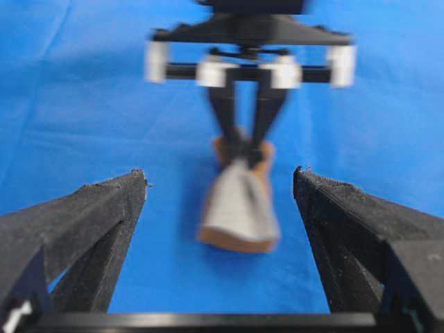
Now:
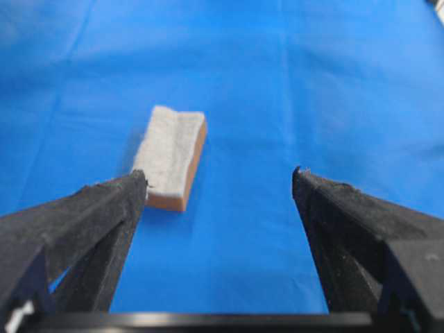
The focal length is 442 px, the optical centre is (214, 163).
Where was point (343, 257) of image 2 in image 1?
on the gripper
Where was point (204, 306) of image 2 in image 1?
out of view
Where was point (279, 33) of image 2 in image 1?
hidden
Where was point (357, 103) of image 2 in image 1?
[389, 114]
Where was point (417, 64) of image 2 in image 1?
out of view
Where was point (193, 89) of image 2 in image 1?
[192, 97]
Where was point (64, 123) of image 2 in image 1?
[37, 140]
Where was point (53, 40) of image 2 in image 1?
[27, 35]
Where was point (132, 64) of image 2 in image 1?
[120, 64]
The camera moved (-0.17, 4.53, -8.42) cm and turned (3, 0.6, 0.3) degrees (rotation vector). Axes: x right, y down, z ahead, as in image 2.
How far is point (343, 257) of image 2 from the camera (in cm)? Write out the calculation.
Same point in image 1: it moves with the camera, so can't triangulate
Depth by eye ≈ 13.3 cm
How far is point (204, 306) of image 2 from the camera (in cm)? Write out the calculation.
Same point in image 1: out of view, so can't triangulate
Depth by eye ≈ 37.1 cm
